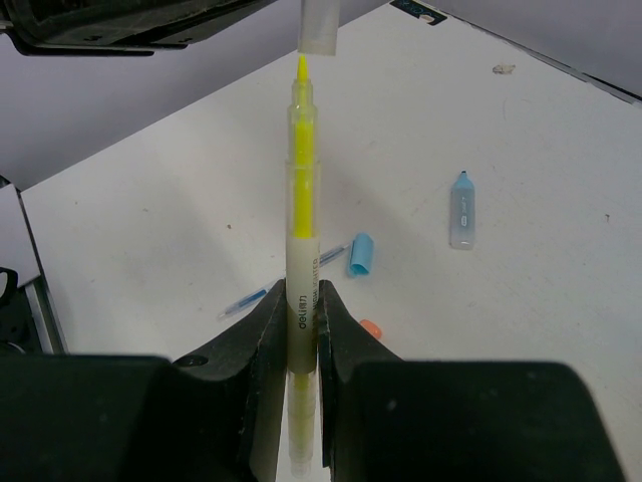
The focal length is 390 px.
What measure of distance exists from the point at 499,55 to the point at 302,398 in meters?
0.610

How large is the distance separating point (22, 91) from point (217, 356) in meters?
0.611

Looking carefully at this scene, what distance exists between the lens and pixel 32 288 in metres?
0.449

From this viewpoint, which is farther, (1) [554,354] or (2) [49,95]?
(2) [49,95]

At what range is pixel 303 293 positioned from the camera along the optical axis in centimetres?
11.7

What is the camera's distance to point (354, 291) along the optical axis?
0.395m

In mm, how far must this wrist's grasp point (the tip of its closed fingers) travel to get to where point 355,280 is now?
256

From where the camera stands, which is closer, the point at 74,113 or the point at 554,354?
the point at 554,354

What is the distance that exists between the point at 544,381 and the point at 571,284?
402 mm

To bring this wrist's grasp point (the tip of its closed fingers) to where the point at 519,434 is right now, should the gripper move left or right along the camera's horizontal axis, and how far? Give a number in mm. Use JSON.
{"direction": "right", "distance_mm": 22}

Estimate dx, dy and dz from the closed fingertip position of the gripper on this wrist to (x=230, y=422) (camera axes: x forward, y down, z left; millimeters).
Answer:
(-95, 8, 6)

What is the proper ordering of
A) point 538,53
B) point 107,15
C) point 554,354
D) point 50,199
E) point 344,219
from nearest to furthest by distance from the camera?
1. point 107,15
2. point 554,354
3. point 344,219
4. point 50,199
5. point 538,53

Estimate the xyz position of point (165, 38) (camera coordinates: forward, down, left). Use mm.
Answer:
(128, -68, 51)

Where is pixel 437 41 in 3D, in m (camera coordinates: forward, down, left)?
(0.606, -0.319, -0.181)

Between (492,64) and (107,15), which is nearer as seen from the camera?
(107,15)

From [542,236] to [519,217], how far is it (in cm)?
3.1

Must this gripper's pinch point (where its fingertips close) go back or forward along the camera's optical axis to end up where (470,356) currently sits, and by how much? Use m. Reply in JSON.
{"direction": "forward", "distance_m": 0.197}

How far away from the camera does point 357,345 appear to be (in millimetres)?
86

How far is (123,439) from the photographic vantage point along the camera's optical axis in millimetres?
31

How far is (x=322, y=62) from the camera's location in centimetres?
61.3

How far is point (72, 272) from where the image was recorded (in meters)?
0.455

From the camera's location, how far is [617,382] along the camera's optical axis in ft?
1.053

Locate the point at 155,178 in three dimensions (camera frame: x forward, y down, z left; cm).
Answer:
(52.1, -9.1, 22.0)

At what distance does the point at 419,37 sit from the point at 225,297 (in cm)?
50.6

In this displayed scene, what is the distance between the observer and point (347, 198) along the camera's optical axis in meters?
0.460

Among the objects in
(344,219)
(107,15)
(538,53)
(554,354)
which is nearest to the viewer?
(107,15)

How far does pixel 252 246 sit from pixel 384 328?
17.2cm
